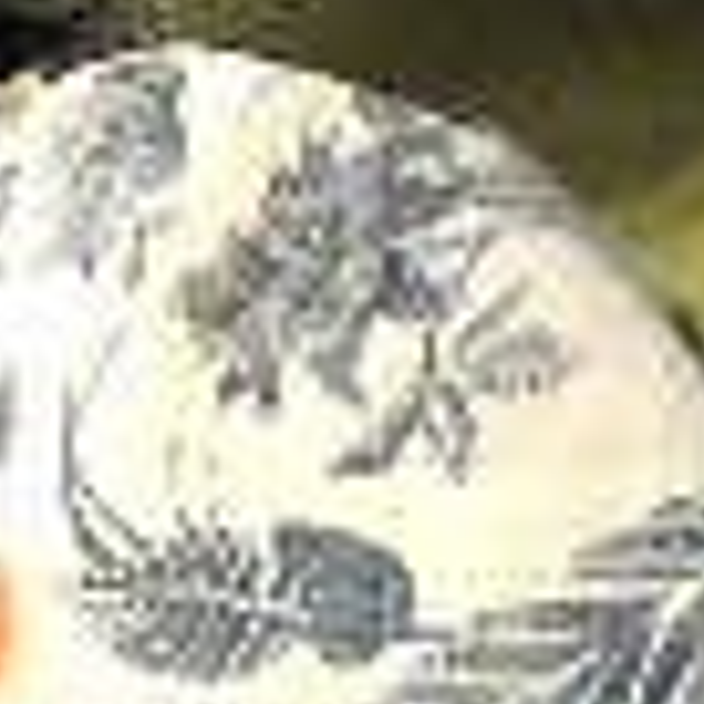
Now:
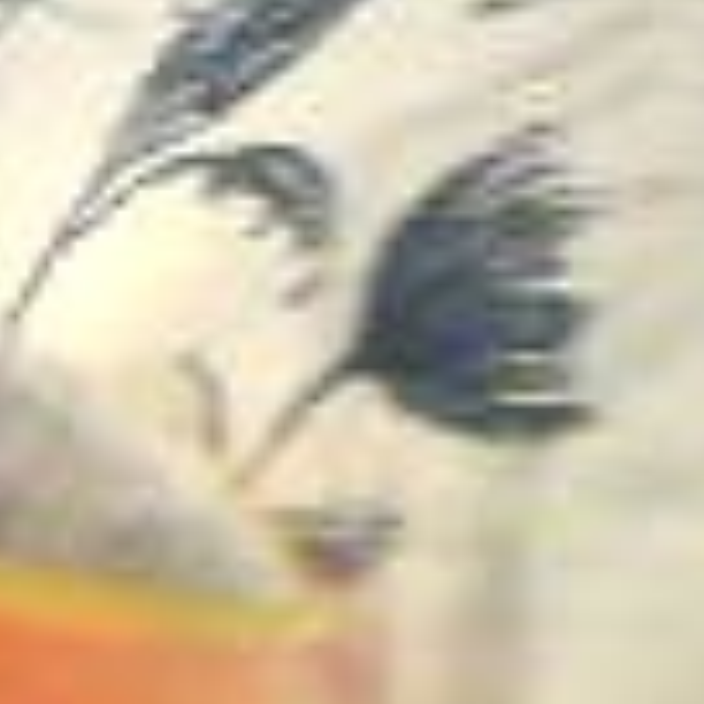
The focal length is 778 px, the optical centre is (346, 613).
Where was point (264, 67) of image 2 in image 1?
out of view
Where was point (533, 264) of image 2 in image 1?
[9, 406]
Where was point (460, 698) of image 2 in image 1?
out of view
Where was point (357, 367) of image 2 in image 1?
out of view
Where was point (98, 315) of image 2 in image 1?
out of view
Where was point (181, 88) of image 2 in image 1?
out of view
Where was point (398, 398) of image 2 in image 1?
out of view
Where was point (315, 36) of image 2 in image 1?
out of view
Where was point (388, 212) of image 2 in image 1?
out of view
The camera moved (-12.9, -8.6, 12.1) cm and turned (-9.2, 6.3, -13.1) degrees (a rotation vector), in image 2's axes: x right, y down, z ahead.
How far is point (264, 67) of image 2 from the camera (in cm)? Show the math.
Same point in image 1: out of view, so can't triangulate
Depth by eye ≈ 10.9 cm
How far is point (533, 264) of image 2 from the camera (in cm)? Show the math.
Same point in image 1: (9, 406)
Lens distortion: too large to triangulate
Depth by eye ≈ 8.1 cm
